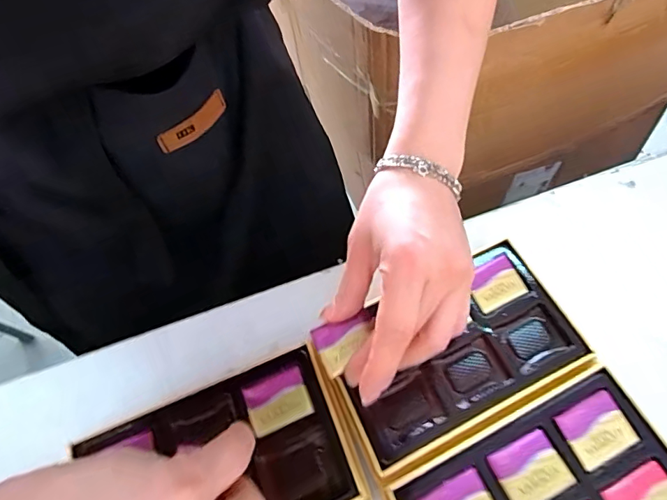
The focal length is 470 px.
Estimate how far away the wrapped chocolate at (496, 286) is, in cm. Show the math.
Edge pixels: (471, 295), (517, 271)
Physical span ≈ 3.8 cm
Apparent span = √((517 - 471)² + (295 - 271)²) = 52 px
Depth = focal length × physical span / apparent span = 470 × 3.8 / 52 = 34.3 cm
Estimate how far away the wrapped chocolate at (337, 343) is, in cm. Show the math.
Edge pixels: (313, 345), (373, 322)
Physical span ≈ 4.0 cm
Apparent span = √((373 - 313)² + (345 - 322)²) = 64 px
Depth = focal length × physical span / apparent span = 470 × 4.0 / 64 = 29.4 cm
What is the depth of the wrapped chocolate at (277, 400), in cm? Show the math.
Edge pixels: (248, 416), (307, 387)
Physical span ≈ 4.3 cm
Apparent span = √((307 - 248)² + (416 - 387)²) = 66 px
Depth = focal length × physical span / apparent span = 470 × 4.3 / 66 = 30.6 cm
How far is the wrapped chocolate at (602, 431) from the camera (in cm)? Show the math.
Edge pixels: (578, 402), (614, 457)
Physical span ≈ 4.0 cm
Apparent span = √((614 - 578)² + (457 - 402)²) = 66 px
Depth = focal length × physical span / apparent span = 470 × 4.0 / 66 = 28.5 cm
